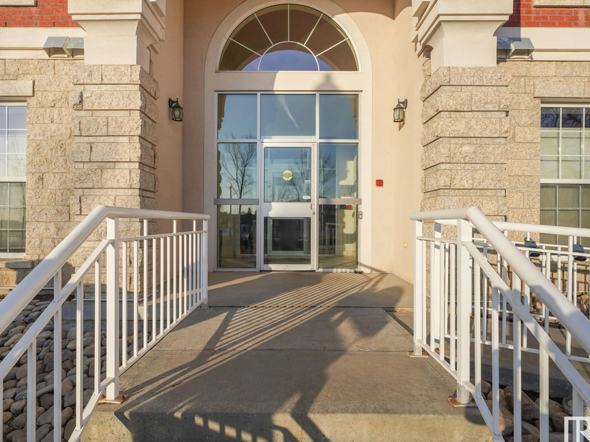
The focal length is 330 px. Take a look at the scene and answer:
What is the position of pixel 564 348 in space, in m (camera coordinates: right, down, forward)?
(2.14, 1.01, 2.62)

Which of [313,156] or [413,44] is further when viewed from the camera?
[313,156]

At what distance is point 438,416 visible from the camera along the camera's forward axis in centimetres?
158

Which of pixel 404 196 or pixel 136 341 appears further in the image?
pixel 404 196

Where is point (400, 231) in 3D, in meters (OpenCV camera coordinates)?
(1.66, 0.17, 5.16)

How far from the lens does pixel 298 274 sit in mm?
5413

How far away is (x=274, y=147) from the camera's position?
572 centimetres

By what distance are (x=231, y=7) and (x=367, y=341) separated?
5717 millimetres

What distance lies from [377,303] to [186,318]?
2.05 m

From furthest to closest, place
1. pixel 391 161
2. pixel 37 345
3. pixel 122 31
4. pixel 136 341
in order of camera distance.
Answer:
pixel 391 161, pixel 122 31, pixel 37 345, pixel 136 341

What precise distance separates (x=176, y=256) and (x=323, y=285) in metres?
2.32

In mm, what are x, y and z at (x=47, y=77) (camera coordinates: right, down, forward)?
(-3180, -1840, 4147)

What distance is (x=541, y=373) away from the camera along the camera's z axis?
1.19m

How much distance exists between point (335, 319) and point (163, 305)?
1.63 metres

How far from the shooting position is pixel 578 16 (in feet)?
13.4

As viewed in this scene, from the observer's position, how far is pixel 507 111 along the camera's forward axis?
3.76 m

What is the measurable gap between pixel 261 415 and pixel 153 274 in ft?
3.64

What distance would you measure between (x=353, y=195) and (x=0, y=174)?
5.21m

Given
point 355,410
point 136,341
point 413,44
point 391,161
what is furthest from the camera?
point 391,161

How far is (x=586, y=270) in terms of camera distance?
3.92 metres

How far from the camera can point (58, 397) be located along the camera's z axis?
52.1 inches

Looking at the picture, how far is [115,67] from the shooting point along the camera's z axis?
11.4 feet

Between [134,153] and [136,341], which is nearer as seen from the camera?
[136,341]
